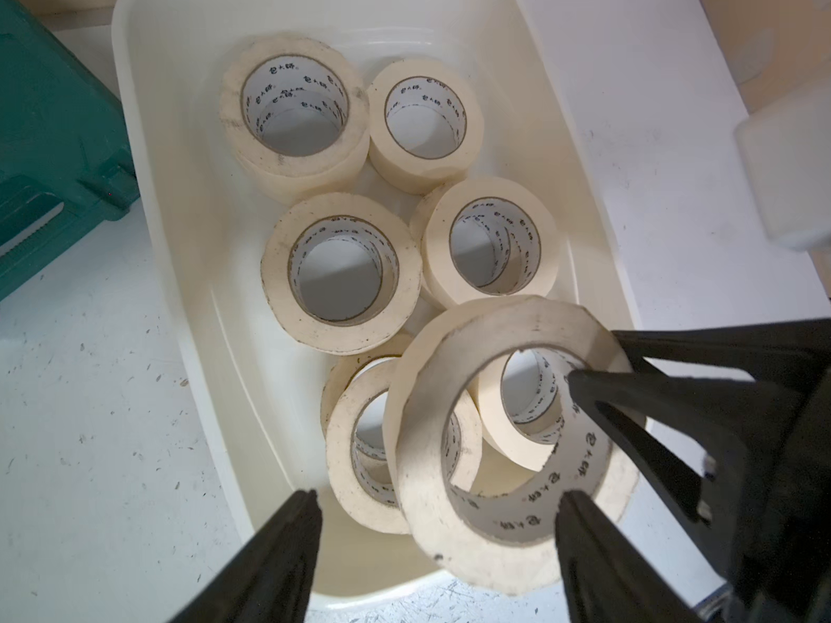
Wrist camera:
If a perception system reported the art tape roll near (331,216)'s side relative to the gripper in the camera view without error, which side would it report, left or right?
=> left
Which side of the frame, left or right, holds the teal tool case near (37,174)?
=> left
